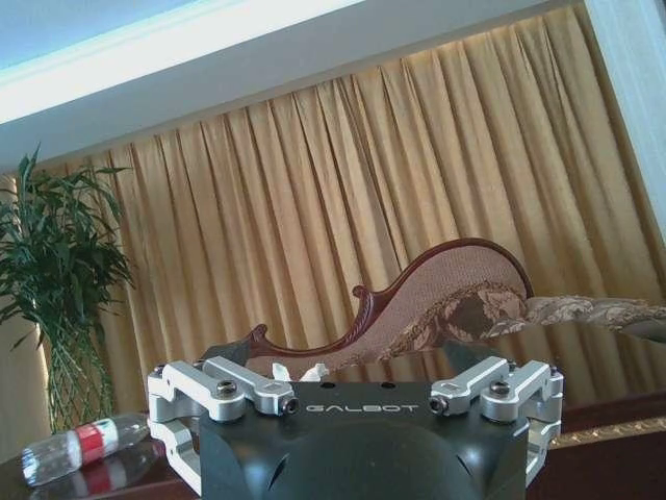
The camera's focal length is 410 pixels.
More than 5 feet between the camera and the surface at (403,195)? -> yes
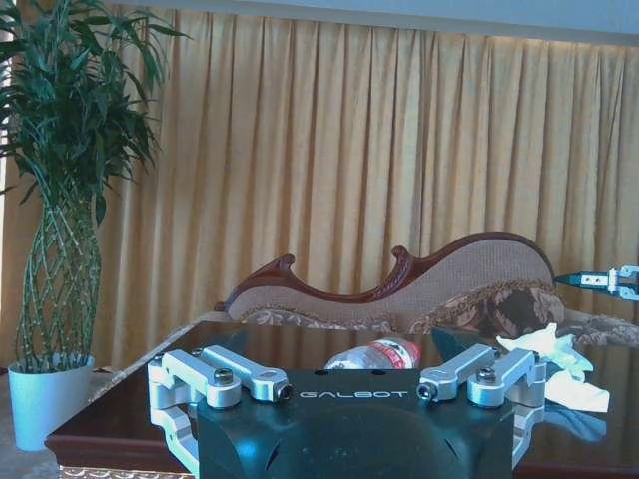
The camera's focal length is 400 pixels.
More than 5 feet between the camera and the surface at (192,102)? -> yes
